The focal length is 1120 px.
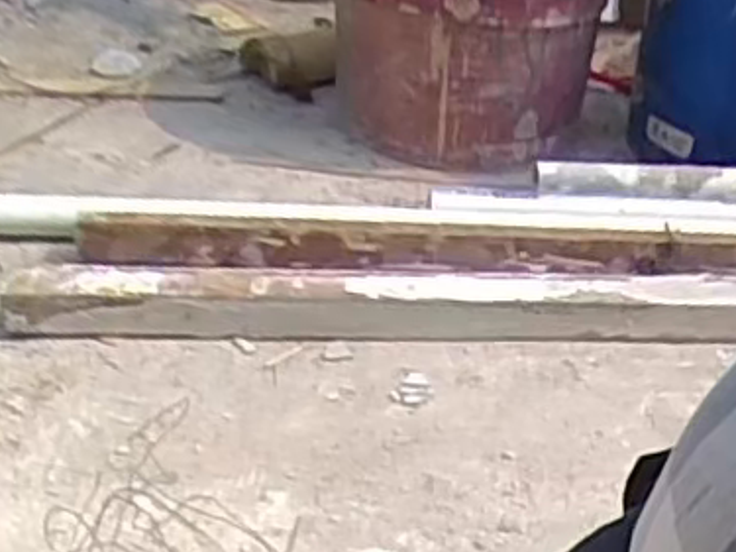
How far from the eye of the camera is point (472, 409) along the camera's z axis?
0.786 m

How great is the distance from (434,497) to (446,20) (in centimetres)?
49.2

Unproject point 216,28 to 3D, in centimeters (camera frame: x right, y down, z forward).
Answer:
(-17.9, -29.8, 143.6)

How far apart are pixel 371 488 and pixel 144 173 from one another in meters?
0.499

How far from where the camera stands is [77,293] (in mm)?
823

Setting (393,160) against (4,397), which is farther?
(393,160)

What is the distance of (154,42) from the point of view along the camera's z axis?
1392 mm

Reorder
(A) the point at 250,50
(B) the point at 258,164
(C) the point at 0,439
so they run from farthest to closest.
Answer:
1. (A) the point at 250,50
2. (B) the point at 258,164
3. (C) the point at 0,439

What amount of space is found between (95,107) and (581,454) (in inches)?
26.64

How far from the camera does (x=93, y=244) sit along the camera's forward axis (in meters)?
0.927

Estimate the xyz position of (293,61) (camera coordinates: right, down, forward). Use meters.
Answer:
(-0.077, -0.228, 1.258)

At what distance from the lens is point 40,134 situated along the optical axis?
1.128 metres

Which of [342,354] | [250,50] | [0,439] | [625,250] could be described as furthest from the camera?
[250,50]

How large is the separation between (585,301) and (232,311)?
0.262m

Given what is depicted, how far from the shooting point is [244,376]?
81.4cm

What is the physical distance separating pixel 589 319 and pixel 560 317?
0.024 meters

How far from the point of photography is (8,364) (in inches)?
32.00

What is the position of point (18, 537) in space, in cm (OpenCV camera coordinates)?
(-19.9, 15.1, 66.2)

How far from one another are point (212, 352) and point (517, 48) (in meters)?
0.407

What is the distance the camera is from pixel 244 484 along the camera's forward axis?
2.339 ft

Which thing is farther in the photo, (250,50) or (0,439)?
(250,50)

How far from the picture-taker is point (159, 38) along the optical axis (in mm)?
1413

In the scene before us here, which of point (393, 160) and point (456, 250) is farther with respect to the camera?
point (393, 160)
